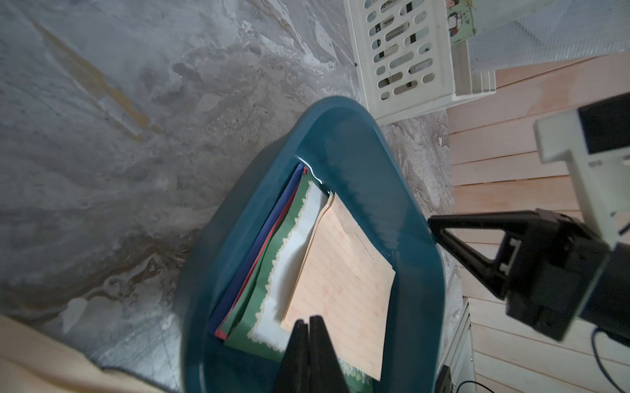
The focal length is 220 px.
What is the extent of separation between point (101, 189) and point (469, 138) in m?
0.60

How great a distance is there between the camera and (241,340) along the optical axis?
133 millimetres

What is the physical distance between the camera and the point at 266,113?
16.0 cm

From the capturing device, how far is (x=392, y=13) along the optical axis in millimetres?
204

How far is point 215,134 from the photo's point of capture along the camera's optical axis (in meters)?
0.14

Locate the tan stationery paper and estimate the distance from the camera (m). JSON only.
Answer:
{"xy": [344, 272], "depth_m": 0.193}

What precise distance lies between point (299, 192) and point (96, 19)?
0.434 feet

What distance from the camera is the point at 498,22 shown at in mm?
190

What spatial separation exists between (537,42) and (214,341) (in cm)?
40.2

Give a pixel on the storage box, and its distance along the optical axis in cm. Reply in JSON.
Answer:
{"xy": [416, 265], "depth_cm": 23.3}

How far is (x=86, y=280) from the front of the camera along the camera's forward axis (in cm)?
9.5

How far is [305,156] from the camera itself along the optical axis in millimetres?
174

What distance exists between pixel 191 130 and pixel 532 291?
24.5cm

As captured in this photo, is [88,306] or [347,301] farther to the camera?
[347,301]

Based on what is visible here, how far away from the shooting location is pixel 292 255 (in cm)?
16.0

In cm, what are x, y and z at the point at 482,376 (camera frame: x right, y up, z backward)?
(46.1, -43.6, -58.3)

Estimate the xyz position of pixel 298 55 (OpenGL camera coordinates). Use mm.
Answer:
(-10, 114, -183)

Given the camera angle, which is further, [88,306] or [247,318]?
[247,318]

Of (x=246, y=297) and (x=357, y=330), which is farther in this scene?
(x=357, y=330)
